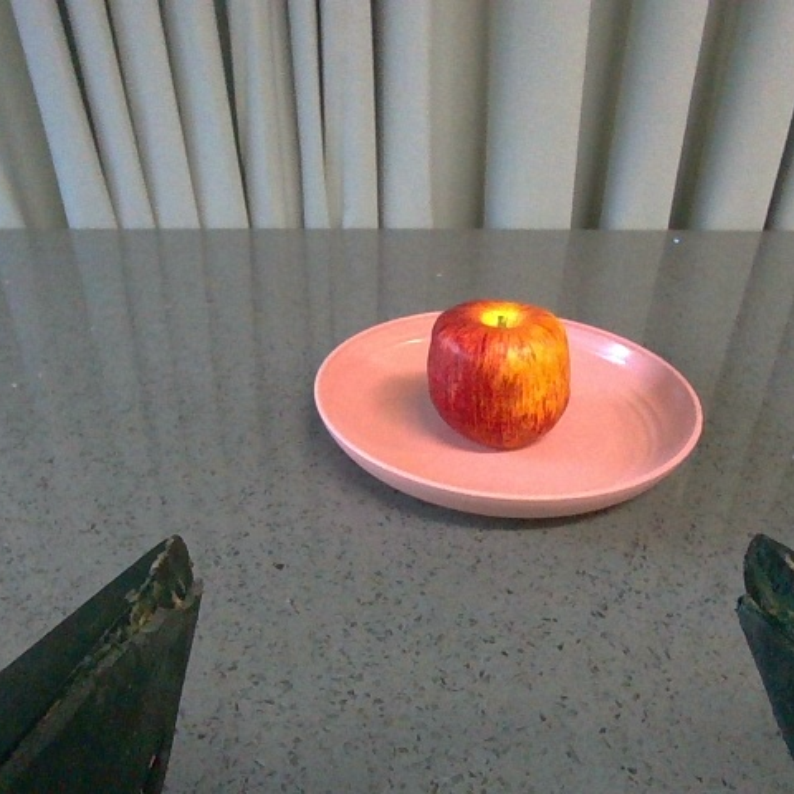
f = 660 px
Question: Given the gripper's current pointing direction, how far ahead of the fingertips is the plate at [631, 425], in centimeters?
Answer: It's 22.0 centimeters.

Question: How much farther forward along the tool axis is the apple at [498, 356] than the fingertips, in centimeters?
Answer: 19.2 centimeters in the pointing direction.

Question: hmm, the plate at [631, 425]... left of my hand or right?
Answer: Should be right.

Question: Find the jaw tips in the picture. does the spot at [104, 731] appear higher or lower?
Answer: In the picture, the spot at [104, 731] appears lower than the jaw tips.

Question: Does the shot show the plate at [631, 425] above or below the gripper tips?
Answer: In the shot, the plate at [631, 425] is above the gripper tips.

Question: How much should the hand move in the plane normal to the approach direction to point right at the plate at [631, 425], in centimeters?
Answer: The sideways and vertical offset from the gripper's axis to the plate at [631, 425] is 11.6 centimeters to the right and 11.4 centimeters down.

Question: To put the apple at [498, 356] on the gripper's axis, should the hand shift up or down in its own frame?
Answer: In gripper coordinates, pointing straight at the apple at [498, 356] requires the gripper to move down.

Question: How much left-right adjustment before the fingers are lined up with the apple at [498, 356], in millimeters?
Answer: 38 millimeters to the right to line up with the apple at [498, 356].

